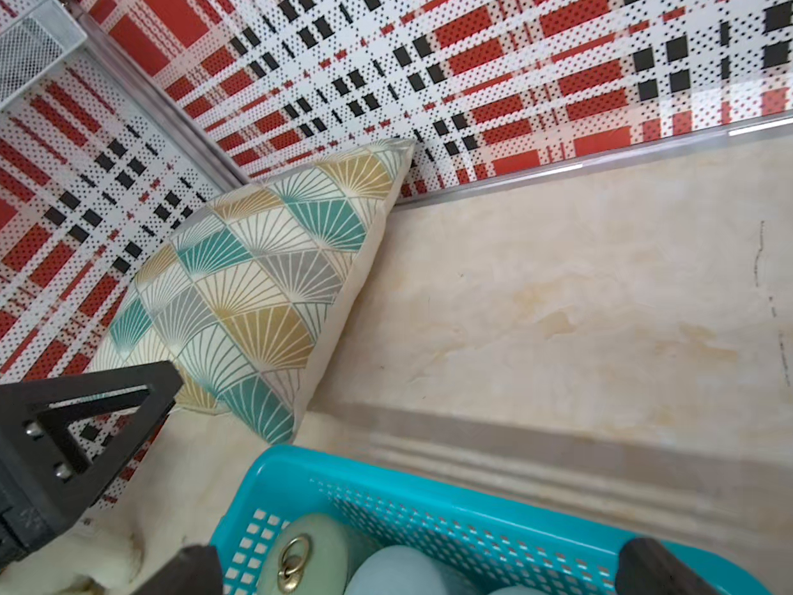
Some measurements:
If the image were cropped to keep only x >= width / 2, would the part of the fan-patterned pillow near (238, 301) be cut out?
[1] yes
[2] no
1
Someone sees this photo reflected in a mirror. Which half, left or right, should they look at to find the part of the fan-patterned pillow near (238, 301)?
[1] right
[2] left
1
